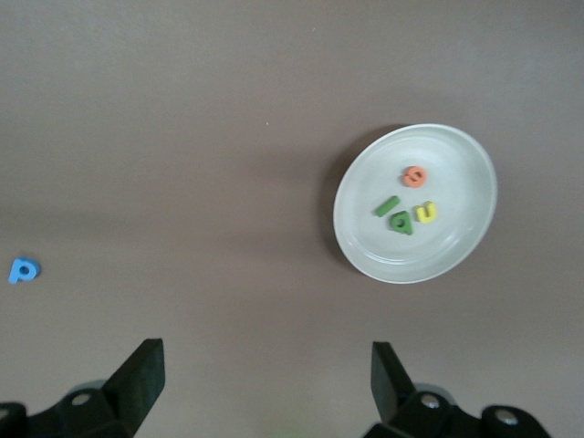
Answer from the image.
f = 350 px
> does the beige plate at (452, 249) fall within 10 centimeters of gripper tips
(Y/N)
N
